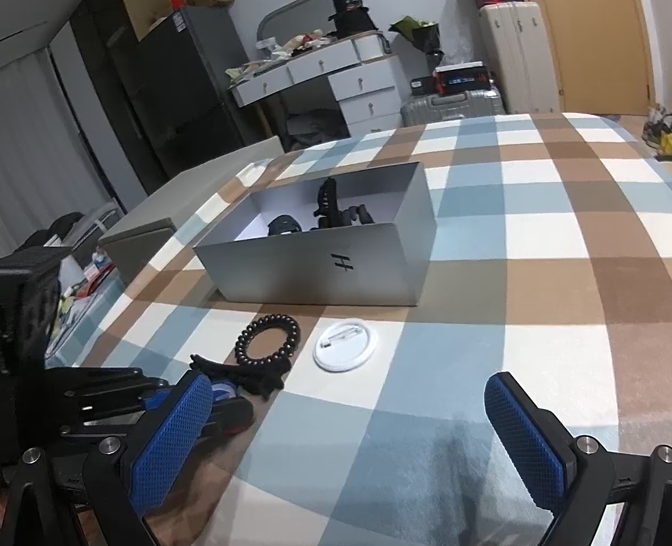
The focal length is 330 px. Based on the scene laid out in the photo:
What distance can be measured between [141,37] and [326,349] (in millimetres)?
2624

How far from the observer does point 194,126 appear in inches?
76.85

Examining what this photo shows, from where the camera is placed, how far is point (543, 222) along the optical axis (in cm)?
22.9

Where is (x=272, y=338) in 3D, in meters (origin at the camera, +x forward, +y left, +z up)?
(0.236, 0.047, -0.048)

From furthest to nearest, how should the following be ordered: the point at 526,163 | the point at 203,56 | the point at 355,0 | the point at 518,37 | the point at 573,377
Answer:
the point at 203,56 → the point at 355,0 → the point at 518,37 → the point at 526,163 → the point at 573,377

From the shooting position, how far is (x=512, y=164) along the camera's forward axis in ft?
1.061

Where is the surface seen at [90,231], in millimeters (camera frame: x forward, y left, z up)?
(1384, 1307, 223)

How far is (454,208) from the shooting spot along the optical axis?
0.290 meters

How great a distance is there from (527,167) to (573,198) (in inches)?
3.34

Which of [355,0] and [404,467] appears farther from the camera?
[355,0]

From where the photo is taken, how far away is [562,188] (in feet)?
0.833

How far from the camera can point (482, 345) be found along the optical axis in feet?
0.551

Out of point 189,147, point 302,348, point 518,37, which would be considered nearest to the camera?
point 302,348

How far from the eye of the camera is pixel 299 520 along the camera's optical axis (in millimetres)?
124

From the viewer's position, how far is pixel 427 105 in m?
1.284

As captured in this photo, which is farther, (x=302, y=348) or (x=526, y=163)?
(x=526, y=163)

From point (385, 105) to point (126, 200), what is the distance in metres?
2.588

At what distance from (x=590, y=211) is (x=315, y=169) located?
0.429 meters

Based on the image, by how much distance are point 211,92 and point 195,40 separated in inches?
15.03

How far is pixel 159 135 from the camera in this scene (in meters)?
2.113

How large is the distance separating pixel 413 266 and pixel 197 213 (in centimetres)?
44.4

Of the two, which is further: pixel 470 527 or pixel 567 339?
pixel 567 339

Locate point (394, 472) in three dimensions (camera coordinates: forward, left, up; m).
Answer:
(0.130, -0.026, -0.093)
